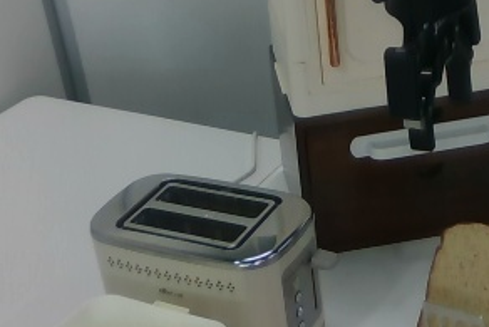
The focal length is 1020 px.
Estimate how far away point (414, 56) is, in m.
0.82
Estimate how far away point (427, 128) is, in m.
0.87
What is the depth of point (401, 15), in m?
0.84
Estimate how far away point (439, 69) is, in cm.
85.5
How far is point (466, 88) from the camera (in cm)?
94.4
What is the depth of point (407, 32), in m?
0.84
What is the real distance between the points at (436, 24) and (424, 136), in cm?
9.5
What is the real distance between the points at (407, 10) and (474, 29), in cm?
11.9
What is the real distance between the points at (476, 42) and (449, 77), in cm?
4.0
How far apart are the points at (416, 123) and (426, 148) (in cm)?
2.4
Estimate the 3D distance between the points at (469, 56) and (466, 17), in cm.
3.4
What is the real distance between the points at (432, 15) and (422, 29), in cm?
1.4
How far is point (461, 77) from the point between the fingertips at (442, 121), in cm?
4.9
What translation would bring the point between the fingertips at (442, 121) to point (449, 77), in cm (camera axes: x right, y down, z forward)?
0.9, -4.3, 2.2
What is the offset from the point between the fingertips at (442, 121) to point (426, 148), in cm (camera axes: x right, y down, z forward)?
-2.0, 2.7, -4.4
